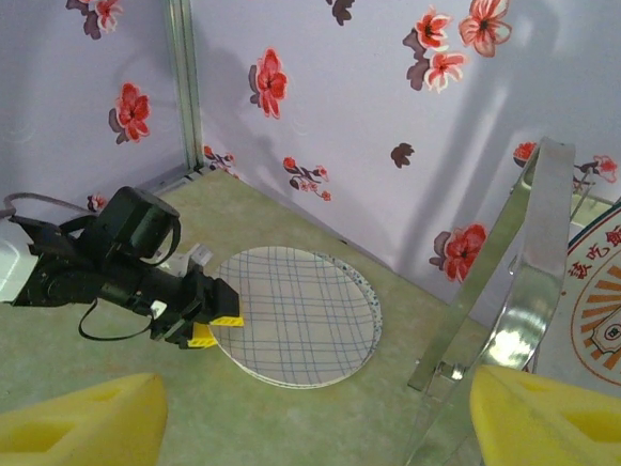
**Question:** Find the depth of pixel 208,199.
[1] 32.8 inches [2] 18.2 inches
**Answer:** [1] 32.8 inches

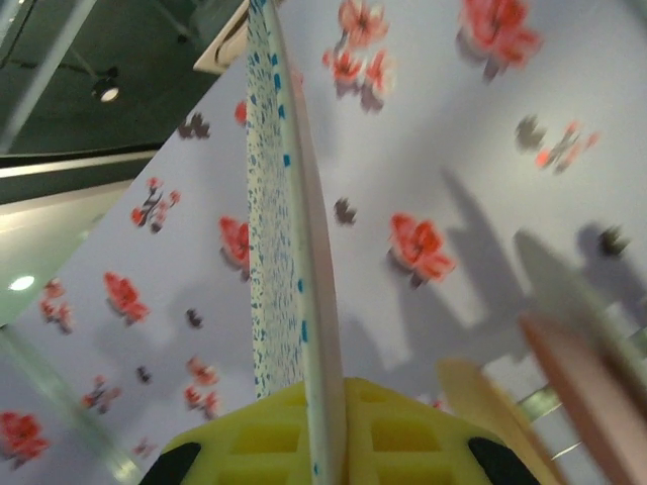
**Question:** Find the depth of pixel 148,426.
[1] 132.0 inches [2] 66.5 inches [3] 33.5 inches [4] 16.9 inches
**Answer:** [3] 33.5 inches

